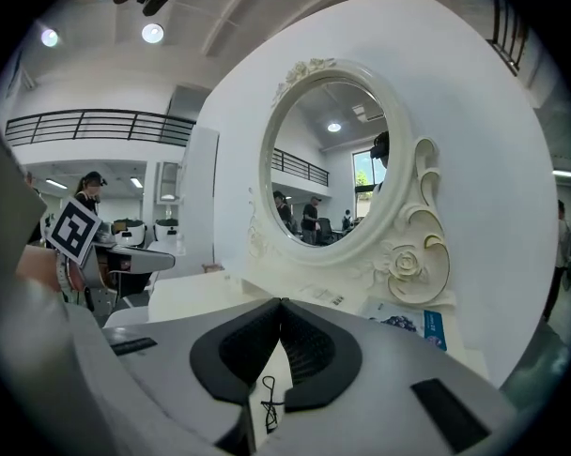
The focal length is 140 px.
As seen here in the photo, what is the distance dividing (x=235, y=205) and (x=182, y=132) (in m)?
3.580

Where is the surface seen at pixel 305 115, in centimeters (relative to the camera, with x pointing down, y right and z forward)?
(-39.7, 7.4, 42.2)

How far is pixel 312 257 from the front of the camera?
364 millimetres

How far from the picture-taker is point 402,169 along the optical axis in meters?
0.206

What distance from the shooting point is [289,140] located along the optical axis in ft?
1.586

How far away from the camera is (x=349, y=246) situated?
0.289m

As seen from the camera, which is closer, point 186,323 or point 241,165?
point 186,323

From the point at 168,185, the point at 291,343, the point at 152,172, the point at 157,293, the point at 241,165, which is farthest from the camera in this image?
the point at 152,172

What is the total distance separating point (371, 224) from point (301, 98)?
51.9 cm

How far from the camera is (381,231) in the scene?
0.243 m

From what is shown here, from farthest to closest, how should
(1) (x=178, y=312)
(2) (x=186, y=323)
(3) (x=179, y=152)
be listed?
1. (3) (x=179, y=152)
2. (1) (x=178, y=312)
3. (2) (x=186, y=323)

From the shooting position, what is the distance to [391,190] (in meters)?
0.225

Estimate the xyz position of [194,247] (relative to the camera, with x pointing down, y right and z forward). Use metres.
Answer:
(0.164, -0.759, 1.060)

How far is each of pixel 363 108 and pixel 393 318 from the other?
476 millimetres

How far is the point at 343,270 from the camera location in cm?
31.2

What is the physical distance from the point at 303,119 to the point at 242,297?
0.659 m

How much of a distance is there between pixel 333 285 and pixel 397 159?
0.305 metres

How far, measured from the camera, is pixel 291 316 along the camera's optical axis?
8.5 cm

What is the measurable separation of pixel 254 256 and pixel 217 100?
1957mm

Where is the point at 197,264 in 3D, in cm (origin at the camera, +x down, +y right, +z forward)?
(31.1, -74.6, 107.2)

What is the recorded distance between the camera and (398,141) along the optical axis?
20.3 centimetres

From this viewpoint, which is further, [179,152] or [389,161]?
[179,152]

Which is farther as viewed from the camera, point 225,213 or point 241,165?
point 225,213
